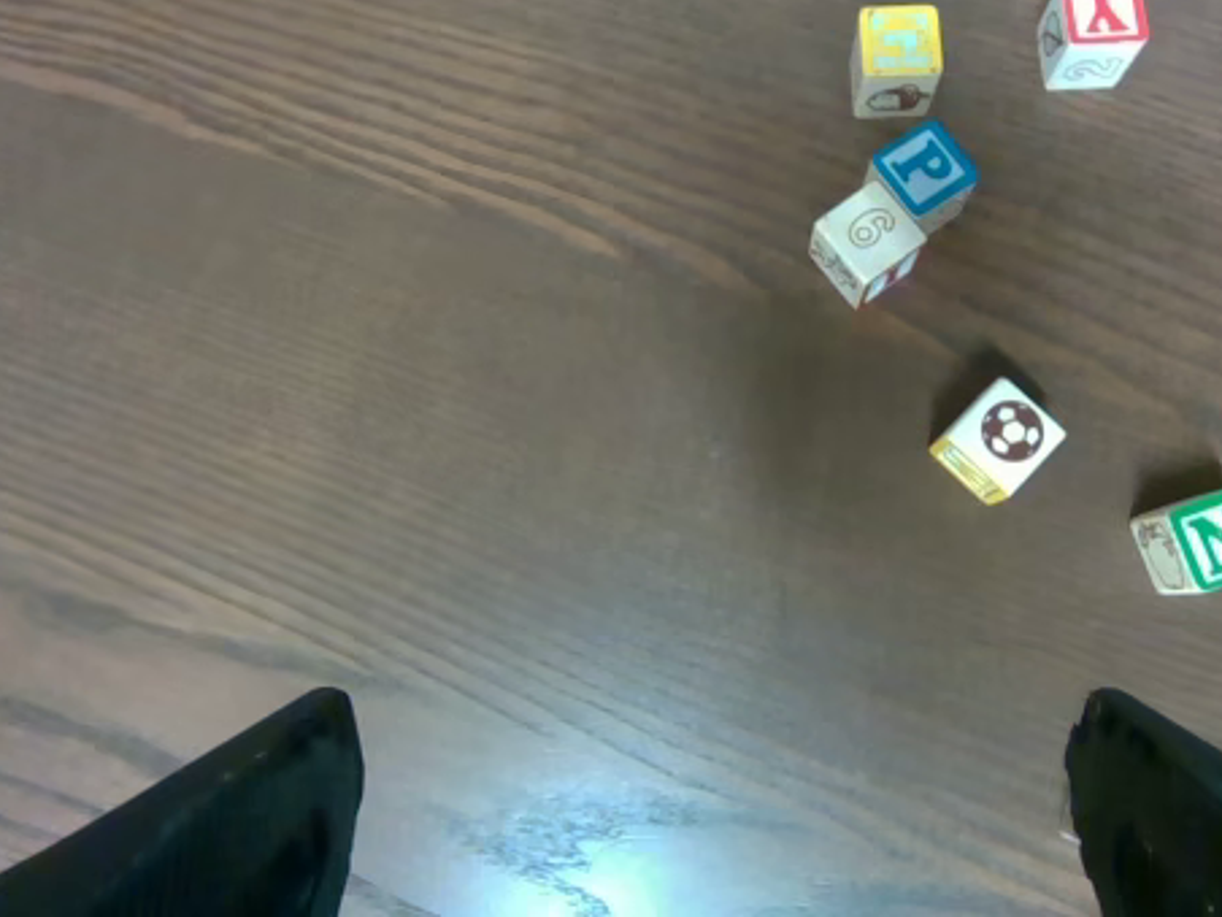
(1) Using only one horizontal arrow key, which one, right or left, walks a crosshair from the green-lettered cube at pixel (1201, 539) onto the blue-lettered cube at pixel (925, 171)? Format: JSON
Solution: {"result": "left"}
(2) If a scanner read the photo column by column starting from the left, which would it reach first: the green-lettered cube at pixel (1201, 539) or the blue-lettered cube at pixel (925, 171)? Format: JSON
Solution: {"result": "the blue-lettered cube"}
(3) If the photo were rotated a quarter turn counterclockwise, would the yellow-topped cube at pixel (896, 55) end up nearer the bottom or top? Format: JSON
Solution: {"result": "top"}
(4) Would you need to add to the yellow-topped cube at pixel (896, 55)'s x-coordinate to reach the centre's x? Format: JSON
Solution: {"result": "no"}
